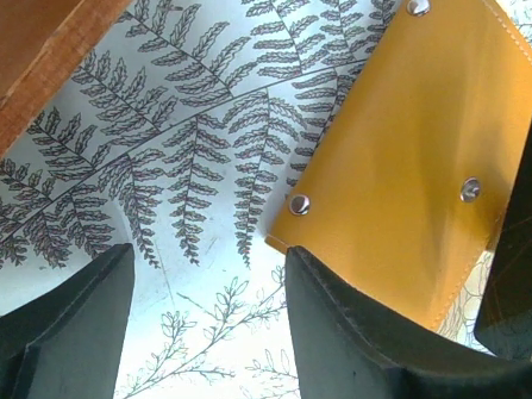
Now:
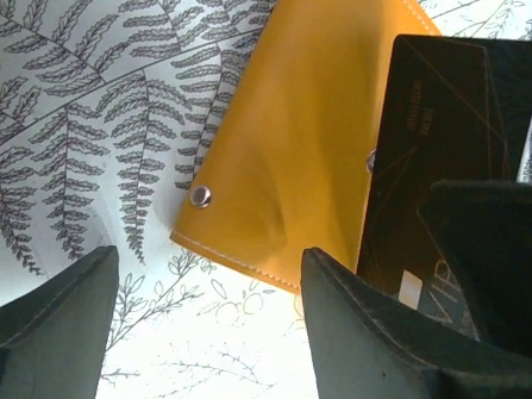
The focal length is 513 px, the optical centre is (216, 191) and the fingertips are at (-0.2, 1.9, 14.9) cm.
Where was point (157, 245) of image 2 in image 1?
[262, 251]
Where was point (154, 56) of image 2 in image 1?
[277, 76]
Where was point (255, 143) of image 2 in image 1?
[355, 161]
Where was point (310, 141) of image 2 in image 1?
[409, 162]
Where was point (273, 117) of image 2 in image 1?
[375, 138]
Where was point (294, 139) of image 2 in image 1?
[394, 160]
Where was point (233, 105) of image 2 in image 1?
[338, 124]
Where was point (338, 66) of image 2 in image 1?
[441, 93]
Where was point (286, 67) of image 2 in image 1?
[390, 91]
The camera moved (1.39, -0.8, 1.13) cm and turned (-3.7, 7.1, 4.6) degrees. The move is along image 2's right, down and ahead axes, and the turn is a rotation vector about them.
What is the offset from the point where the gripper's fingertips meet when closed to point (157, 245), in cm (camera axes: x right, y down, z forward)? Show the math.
Match in image 1: (262, 251)
Lens distortion: small
Corrected for the turn = (262, 251) rotated by (3.7, -7.1, -4.6) degrees = (202, 216)
Shift in x = 202 - 157 = 45 px
Pixels from centre = 202 - 216 = -14 px
Depth = (focal length * move right - pixels from centre * move ahead) / shift = (513 * 1.39 - (-14) * 1.13) / 45 = (713.07 - (-15.82)) / 45 = 728.89 / 45 = 16.2 cm
Right of the camera = (x - centre x) * depth / focal length = (157 - 216) * 16.2 / 513 = -1.9 cm
Down from the camera = (y - centre y) * depth / focal length = (245 - 191) * 16.2 / 513 = 1.7 cm
From the fingertips = (right, down, depth) - fingertips = (-1.9, 1.7, 16.2) - (-0.2, 1.9, 14.9) = (-1.7, -0.2, 1.3) cm
Would the fingertips close on that exact spot? maybe
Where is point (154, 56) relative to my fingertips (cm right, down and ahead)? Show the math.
Match in image 1: (277, 76)
Lens distortion: small
Corrected for the turn = (277, 76) rotated by (3.7, -7.1, -4.6) degrees = (203, 39)
Shift in x = 203 - 154 = 49 px
Pixels from centre = 203 - 216 = -13 px
Depth = (focal length * move right - pixels from centre * move ahead) / shift = (513 * 1.39 - (-13) * 1.13) / 49 = (713.07 - (-14.69)) / 49 = 727.76 / 49 = 14.9 cm
Right of the camera = (x - centre x) * depth / focal length = (154 - 216) * 14.9 / 513 = -1.8 cm
Down from the camera = (y - centre y) * depth / focal length = (56 - 191) * 14.9 / 513 = -3.9 cm
From the fingertips = (right, down, depth) - fingertips = (-1.8, -3.9, 14.9) - (-0.2, 1.9, 14.9) = (-1.6, -5.8, 0.0) cm
Would the fingertips close on that exact spot? no
